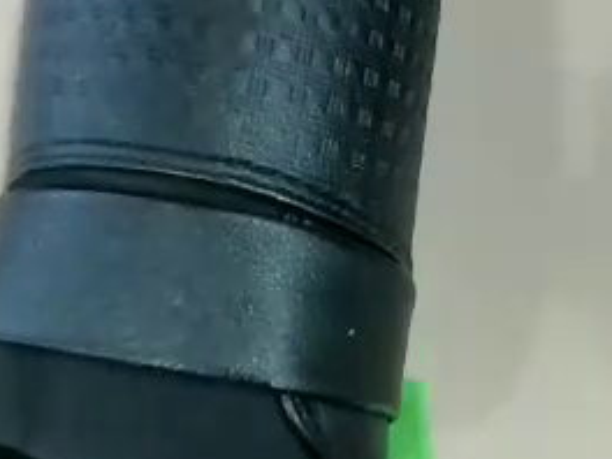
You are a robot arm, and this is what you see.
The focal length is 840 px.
**Is the point at 501,242 further away from the camera than the point at 168,314?**
Yes.

**Is the point at 193,98 further away from the camera than the point at 608,54?**
No.

**How far does the point at 392,63 lie from the point of view of this shot? (in centimeters)**
11.3

**What's the depth of the point at 267,184 in this frame? (in centimeters)**
10.2

**Quick one: depth of the point at 355,332? (in centimeters)**
10.7

